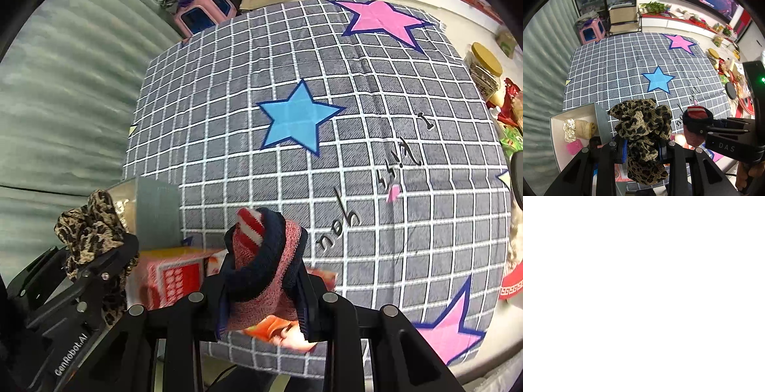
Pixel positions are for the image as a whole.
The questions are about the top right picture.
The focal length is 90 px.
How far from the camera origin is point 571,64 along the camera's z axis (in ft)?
1.196

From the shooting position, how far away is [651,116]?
0.285 feet

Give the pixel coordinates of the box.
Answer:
(557,135)

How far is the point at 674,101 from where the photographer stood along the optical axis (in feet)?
1.068

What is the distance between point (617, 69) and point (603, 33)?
4.268ft

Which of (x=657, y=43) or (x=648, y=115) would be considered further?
(x=657, y=43)

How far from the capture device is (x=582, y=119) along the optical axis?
29.0 centimetres

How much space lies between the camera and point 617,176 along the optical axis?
125 millimetres

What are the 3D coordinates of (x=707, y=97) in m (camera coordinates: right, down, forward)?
(0.290, -0.024, 0.335)

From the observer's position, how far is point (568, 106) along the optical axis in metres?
0.305

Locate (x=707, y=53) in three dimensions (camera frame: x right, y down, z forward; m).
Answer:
(0.498, -0.382, 0.499)

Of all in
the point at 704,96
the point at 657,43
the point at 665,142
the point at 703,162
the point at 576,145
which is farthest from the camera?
the point at 657,43

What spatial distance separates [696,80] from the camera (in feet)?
1.175

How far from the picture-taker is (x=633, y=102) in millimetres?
102

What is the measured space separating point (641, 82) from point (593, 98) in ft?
0.641

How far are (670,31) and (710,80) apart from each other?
5.019 feet

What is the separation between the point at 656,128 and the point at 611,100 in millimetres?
266

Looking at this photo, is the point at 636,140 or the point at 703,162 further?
the point at 636,140

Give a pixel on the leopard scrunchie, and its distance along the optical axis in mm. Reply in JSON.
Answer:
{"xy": [642, 125], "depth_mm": 80}
